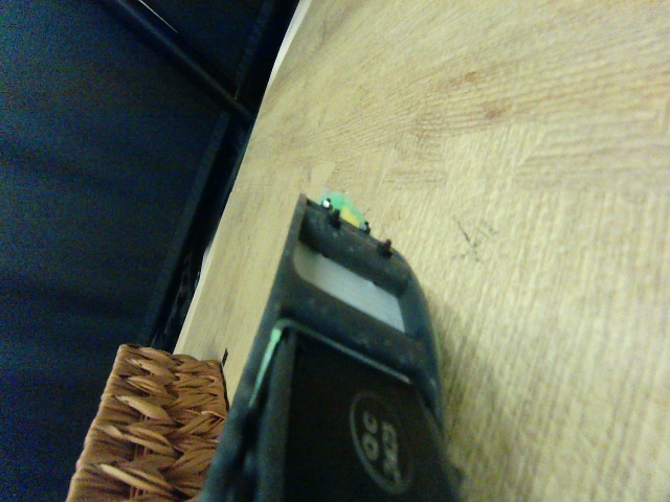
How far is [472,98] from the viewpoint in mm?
116

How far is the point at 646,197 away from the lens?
0.063m

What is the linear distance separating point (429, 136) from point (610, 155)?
0.215 feet

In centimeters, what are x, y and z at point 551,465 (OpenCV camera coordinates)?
(4.9, 4.9, 6.0)

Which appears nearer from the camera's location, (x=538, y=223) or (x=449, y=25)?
(x=538, y=223)

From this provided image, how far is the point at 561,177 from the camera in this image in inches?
3.11

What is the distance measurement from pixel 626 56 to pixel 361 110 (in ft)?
0.447

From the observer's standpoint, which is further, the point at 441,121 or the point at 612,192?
the point at 441,121

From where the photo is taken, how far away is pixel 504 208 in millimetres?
89

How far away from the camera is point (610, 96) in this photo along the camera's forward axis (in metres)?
0.075

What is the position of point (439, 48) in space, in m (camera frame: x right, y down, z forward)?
(0.061, -0.085, 0.146)

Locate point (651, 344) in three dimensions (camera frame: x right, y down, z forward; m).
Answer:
(0.064, 0.022, 0.055)

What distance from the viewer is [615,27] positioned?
79 millimetres

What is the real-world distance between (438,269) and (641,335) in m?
0.050

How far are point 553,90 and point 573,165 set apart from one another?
2.8 centimetres

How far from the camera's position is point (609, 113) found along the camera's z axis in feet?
0.243

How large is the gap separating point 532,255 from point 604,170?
2.5 cm

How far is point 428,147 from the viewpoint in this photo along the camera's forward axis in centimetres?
12.7

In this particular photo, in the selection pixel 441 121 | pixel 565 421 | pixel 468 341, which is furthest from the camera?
pixel 441 121

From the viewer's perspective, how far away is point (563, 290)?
7.0 centimetres

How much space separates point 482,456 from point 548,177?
0.238 feet

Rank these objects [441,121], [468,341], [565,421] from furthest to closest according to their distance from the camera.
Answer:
[441,121] → [468,341] → [565,421]

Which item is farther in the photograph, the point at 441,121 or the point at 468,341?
the point at 441,121
